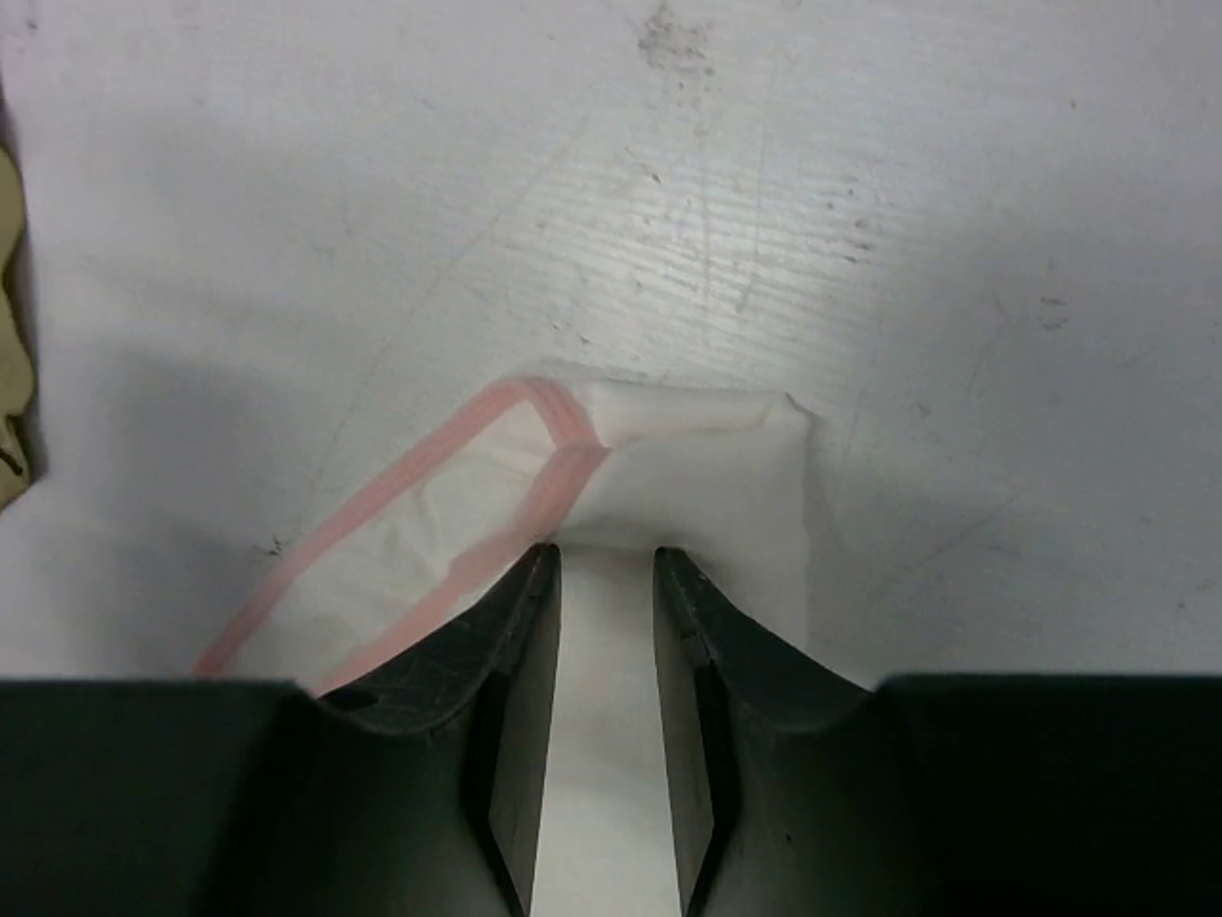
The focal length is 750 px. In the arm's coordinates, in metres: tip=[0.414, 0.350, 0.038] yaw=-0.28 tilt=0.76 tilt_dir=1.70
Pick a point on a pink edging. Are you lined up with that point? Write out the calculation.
Pink edging: pixel (554, 495)
Spot straight below the gripper: (629, 521)
Error right in the picture: about -0.019 m
Error up in the picture: about 0.004 m
Picture right, in the arm's axes = (cos(yaw), sin(yaw)) = (cos(-0.28), sin(-0.28)) = (0.961, -0.276)
Picture up, in the arm's axes = (-sin(yaw), cos(yaw)) = (0.276, 0.961)
Move = error right * picture right + error up * picture up = -0.019 * (0.961, -0.276) + 0.004 * (0.276, 0.961) = (-0.017, 0.009) m
New position = tip + move = (0.414, 0.350) + (-0.017, 0.009) = (0.397, 0.359) m
Distance to move = sqrt((-0.017)^2 + 0.009^2) = 0.019 m
Lined up (within 0.02 m)? 0.019 < 0.02, so yes
